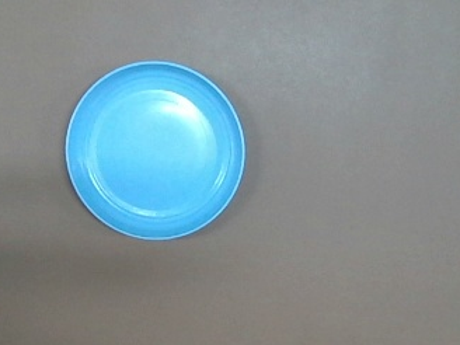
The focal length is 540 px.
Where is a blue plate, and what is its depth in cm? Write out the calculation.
Pixel: (156, 142)
Edges: (66, 150), (244, 150)
Size in the image = 244 - 66 = 178 px
Actual size: about 19.7 cm
Distance = focal length * actual size / size in the image = 540 * 19.7 / 178 = 59.8 cm
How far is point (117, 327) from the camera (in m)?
0.67
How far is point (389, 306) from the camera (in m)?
0.67
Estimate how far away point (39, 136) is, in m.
0.62
